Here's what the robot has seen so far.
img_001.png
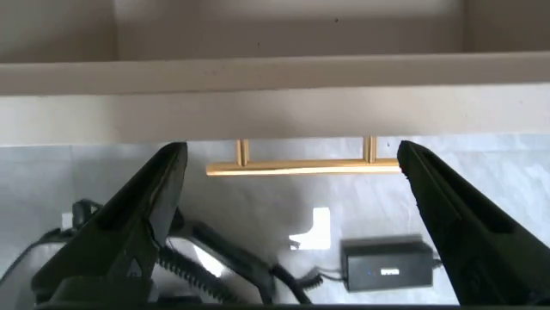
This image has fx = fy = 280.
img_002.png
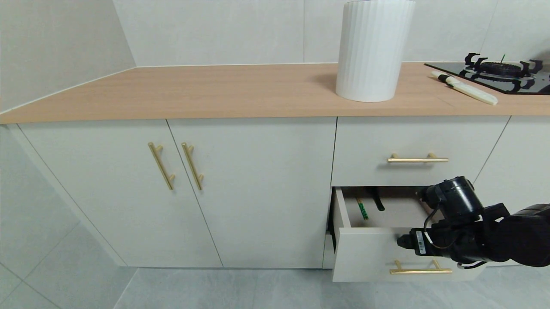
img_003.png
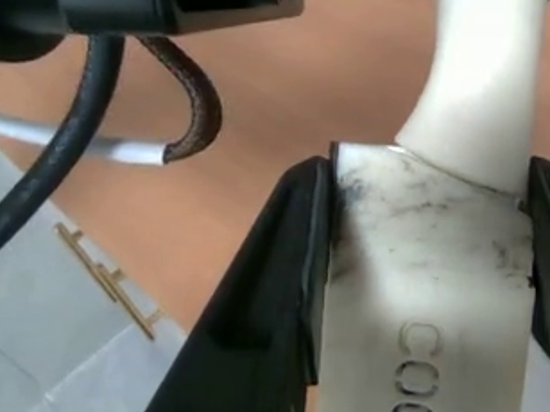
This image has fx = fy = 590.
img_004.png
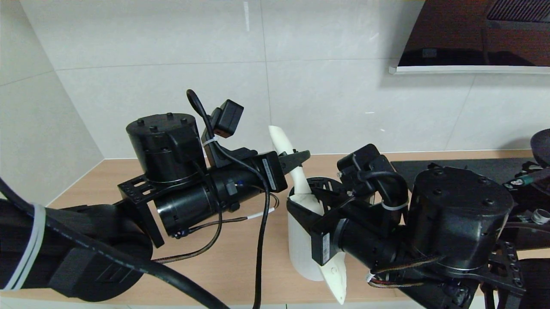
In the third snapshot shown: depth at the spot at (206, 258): 21.5 inches
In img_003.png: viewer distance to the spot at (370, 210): 4.8 inches
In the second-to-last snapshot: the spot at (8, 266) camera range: 43.8 inches
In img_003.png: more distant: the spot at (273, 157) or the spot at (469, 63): the spot at (273, 157)
